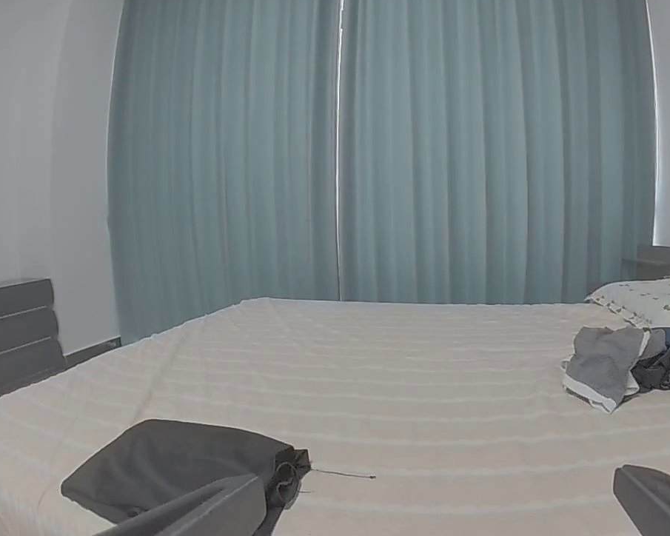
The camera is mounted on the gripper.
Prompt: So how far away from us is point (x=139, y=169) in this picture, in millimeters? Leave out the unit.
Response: 2441

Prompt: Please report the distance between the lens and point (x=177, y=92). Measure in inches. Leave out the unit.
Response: 91

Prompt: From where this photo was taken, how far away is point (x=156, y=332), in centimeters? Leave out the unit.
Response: 254

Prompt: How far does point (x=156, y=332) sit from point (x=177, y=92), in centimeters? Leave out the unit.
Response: 154

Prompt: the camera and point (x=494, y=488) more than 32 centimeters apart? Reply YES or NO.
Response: YES.

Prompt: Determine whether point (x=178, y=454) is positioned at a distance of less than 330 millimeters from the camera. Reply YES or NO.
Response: NO.

